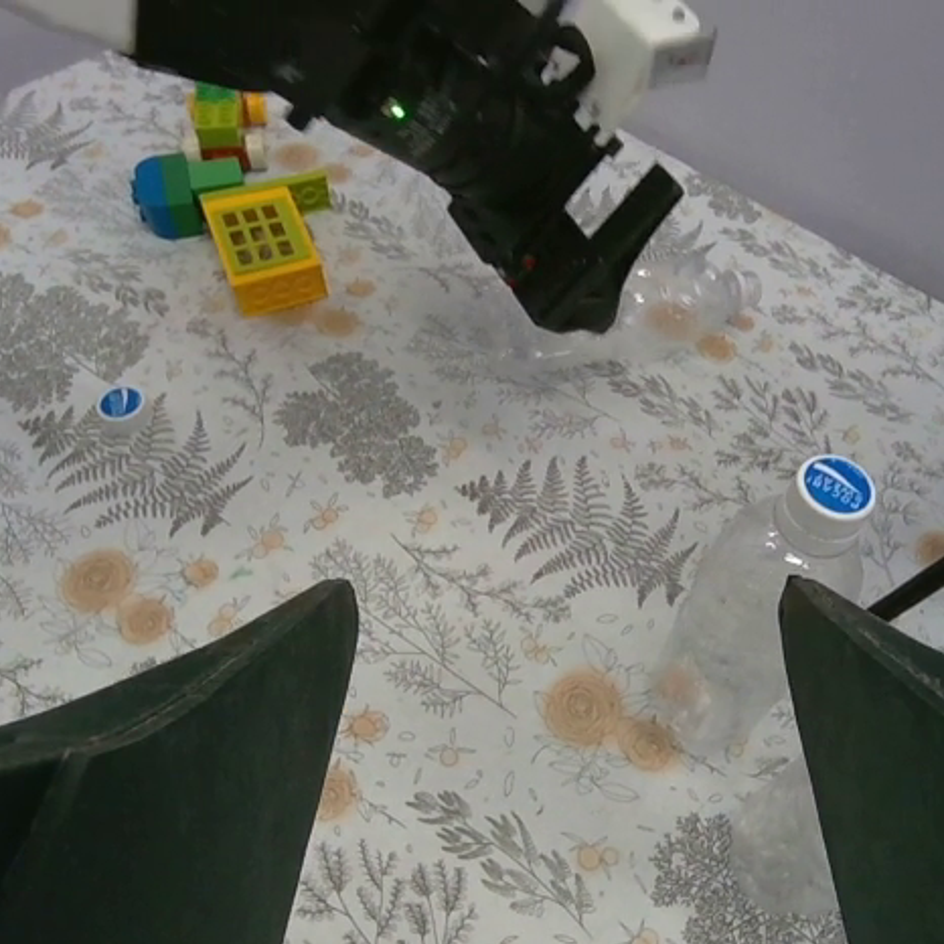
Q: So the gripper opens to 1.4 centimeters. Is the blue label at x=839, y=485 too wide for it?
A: Yes.
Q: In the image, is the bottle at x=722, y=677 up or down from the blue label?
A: Down.
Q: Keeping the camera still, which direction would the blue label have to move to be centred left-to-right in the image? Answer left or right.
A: Left.
